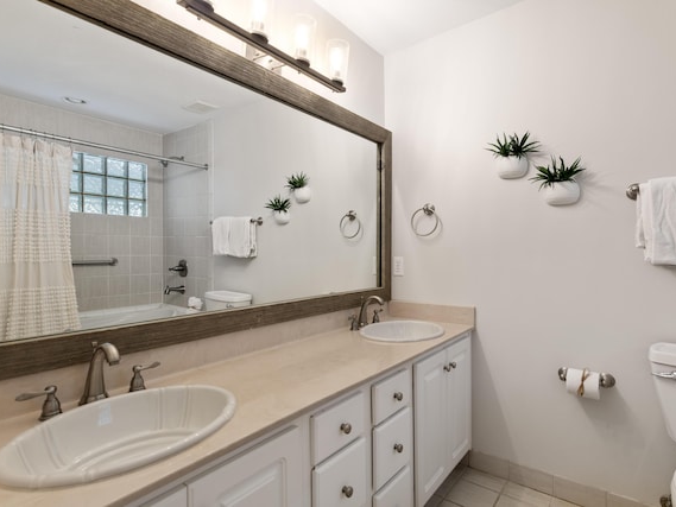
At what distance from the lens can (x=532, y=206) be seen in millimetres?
1839

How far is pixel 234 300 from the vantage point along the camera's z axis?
1494mm

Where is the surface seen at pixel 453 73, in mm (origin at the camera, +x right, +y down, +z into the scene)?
(657, -1030, 2091)

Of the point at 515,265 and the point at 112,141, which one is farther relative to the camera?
the point at 515,265

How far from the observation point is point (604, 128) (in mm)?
1657

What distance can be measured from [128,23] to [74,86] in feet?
0.84

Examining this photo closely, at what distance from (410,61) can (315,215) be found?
1.17 meters

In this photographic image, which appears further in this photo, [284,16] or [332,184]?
[332,184]

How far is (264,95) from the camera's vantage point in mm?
1593

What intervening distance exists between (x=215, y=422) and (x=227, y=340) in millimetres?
589

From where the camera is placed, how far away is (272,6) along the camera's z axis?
161 centimetres

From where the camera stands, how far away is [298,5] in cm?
177

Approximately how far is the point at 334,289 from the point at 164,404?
1.09m

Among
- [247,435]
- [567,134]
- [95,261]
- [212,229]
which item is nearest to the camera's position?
[247,435]

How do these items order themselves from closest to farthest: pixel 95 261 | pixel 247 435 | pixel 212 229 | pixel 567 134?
1. pixel 247 435
2. pixel 95 261
3. pixel 212 229
4. pixel 567 134

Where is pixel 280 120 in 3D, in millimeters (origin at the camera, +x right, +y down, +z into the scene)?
(-266, -620, 1709)

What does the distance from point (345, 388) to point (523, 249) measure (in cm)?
126

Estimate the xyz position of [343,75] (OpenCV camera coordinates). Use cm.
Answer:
(3, -88, 180)

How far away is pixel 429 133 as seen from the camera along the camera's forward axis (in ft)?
7.16

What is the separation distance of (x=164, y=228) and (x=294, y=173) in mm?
715

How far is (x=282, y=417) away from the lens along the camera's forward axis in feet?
3.05

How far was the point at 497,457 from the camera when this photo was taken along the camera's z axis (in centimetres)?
195

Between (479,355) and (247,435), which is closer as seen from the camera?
(247,435)
